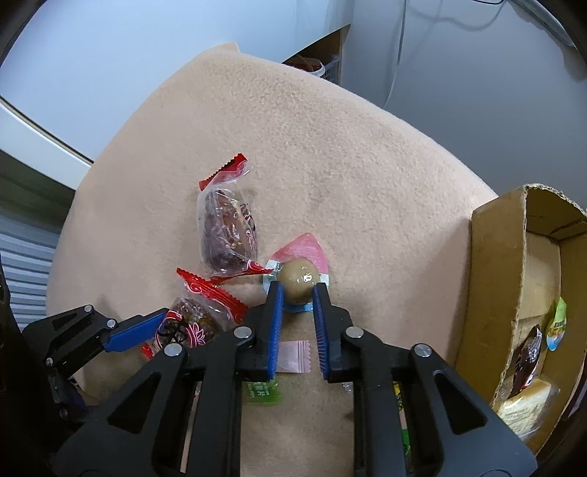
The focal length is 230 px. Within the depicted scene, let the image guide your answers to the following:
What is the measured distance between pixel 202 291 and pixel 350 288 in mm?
90

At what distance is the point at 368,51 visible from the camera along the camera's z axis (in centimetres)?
43.5

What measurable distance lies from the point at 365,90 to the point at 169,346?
0.75m

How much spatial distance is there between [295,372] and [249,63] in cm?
27.9

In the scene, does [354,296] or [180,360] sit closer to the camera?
[180,360]

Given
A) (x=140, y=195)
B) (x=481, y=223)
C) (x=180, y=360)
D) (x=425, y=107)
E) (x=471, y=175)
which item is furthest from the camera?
(x=425, y=107)

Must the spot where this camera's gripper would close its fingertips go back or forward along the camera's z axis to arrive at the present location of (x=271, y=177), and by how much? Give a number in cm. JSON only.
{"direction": "forward", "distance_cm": 2.5}

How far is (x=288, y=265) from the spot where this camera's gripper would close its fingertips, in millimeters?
18

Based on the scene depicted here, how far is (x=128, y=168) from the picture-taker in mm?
175

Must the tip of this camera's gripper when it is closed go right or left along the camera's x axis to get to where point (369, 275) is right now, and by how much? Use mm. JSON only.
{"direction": "right", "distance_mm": 46}

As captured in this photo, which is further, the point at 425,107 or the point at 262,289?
the point at 425,107

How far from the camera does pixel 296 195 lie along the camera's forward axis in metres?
0.15

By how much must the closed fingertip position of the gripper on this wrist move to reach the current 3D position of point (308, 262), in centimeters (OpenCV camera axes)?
(0.7, -1.9, 0.0)

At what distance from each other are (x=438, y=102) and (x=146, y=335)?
693 mm

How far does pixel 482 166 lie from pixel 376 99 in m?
0.38

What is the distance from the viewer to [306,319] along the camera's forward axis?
13.3cm

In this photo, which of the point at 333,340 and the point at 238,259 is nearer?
the point at 333,340

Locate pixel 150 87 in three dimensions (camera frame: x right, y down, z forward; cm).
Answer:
(-18.0, -18.0, 19.7)

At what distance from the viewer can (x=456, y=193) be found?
0.14 meters

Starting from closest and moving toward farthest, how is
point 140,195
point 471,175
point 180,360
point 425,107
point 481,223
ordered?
1. point 180,360
2. point 481,223
3. point 471,175
4. point 140,195
5. point 425,107

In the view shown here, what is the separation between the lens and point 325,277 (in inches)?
5.31

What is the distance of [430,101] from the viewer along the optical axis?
17.40 inches

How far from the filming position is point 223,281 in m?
0.14

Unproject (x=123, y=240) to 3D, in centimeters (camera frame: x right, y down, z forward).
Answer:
(-15.1, 0.8, 15.8)

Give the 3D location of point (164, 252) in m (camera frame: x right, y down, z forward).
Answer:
(-0.099, 0.016, 0.151)

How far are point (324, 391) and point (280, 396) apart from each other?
2.9 centimetres

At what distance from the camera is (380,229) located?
0.458 feet
